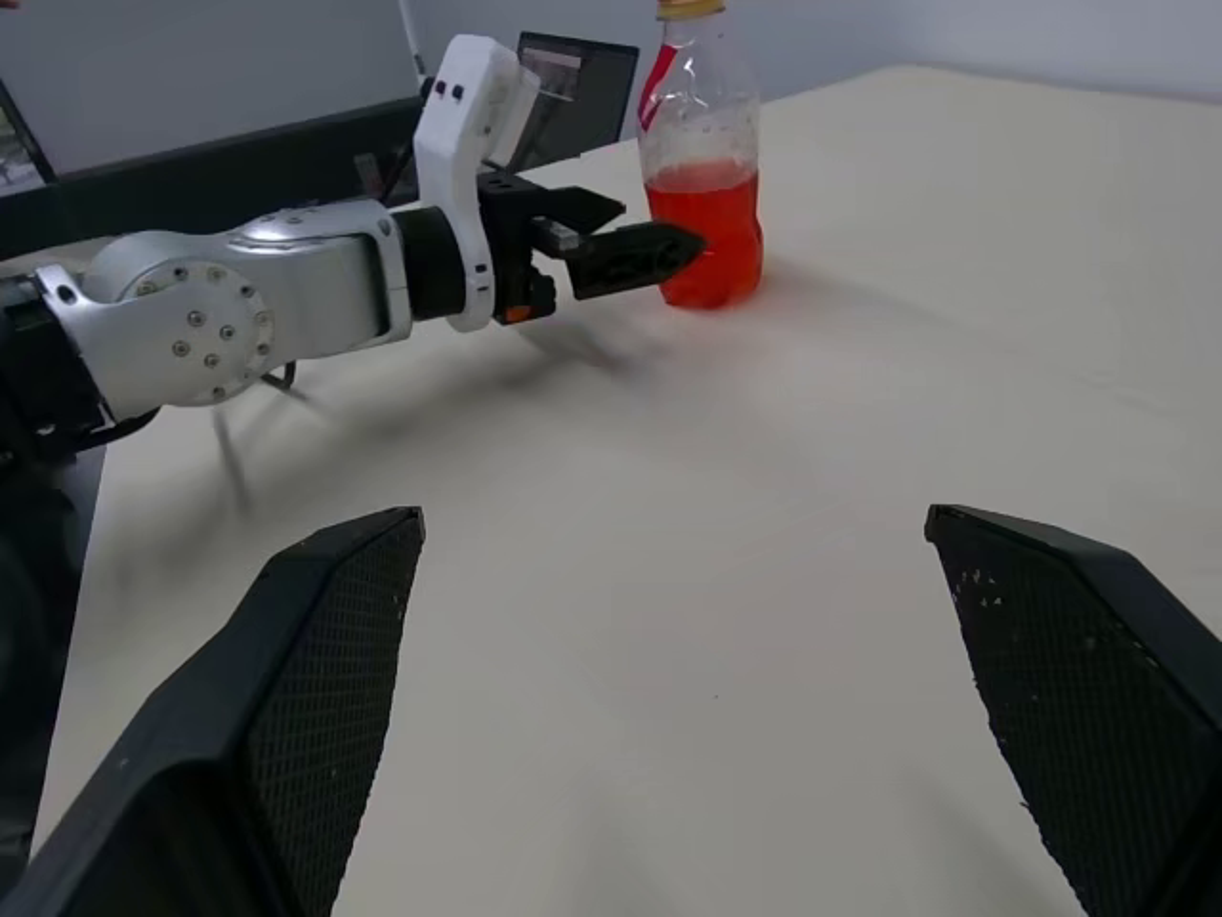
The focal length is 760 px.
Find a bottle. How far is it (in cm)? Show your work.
Location: (697, 113)
Edges: (641, 155), (757, 153)
Span in the image = sqrt((757 - 641)**2 + (155 - 153)**2) = 116 px
True span ~ 5.7 cm
Depth = focal length * true span / span in the image = 760 * 5.7 / 116 = 37.3 cm
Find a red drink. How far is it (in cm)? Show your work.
Location: (707, 199)
Edges: (700, 162), (710, 309)
Span in the image = sqrt((710 - 700)**2 + (309 - 162)**2) = 147 px
True span ~ 7.4 cm
Depth = focal length * true span / span in the image = 760 * 7.4 / 147 = 38.3 cm
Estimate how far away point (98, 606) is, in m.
0.28
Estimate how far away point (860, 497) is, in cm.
26.4
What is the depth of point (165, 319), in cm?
27.0
